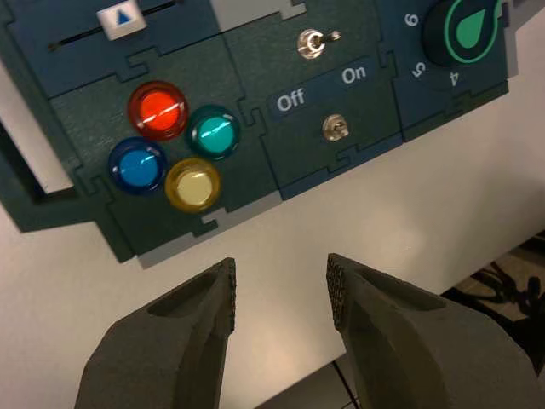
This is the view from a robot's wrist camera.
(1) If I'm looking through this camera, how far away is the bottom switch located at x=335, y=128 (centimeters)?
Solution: About 24.3 centimeters.
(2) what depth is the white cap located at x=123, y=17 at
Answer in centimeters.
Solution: About 17.5 centimeters.
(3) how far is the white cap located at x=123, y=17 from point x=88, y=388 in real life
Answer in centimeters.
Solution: About 16.9 centimeters.
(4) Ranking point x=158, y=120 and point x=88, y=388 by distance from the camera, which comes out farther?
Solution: Point x=158, y=120.
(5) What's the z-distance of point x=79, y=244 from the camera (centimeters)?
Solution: About 28.8 centimeters.
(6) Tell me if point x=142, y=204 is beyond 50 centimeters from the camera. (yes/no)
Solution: No.
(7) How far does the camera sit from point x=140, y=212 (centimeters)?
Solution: About 21.7 centimeters.
